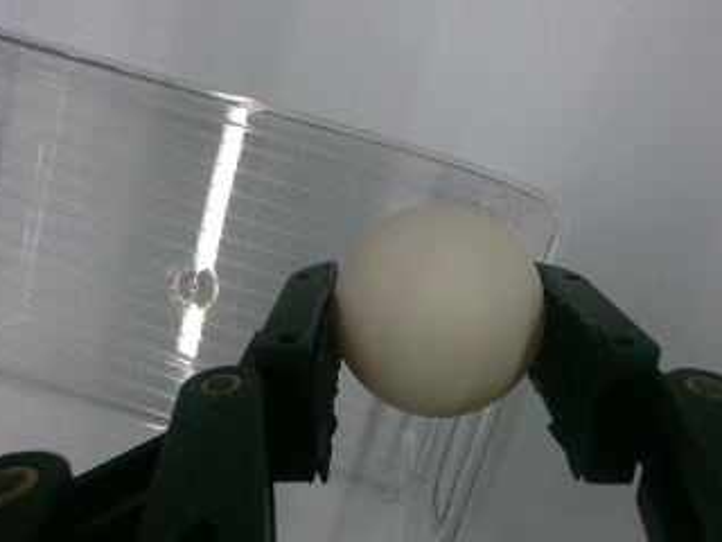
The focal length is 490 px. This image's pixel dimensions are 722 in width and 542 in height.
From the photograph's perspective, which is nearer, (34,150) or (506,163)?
(506,163)

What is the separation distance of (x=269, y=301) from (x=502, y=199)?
0.12m

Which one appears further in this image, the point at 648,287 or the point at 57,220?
the point at 57,220

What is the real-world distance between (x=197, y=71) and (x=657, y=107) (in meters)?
0.20

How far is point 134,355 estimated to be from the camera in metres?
0.25

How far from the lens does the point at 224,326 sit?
241 millimetres

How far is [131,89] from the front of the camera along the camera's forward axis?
22.6 cm

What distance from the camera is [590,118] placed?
8.17 inches

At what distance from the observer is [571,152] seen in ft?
0.69

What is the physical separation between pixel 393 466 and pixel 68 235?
0.634ft

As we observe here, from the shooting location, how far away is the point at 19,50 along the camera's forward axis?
0.23 metres

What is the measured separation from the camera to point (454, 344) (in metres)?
0.07

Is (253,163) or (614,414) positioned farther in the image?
(253,163)

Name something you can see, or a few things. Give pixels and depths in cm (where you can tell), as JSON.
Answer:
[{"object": "cream-white ball", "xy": [436, 308], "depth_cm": 7.4}, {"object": "clear plastic tray", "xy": [57, 213]}]

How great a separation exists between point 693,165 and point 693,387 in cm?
18.4

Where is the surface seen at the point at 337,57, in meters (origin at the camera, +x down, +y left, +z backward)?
(-0.093, 0.010, -0.215)

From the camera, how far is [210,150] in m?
0.23

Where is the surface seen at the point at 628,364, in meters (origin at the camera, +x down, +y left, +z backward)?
(0.012, -0.036, -0.063)
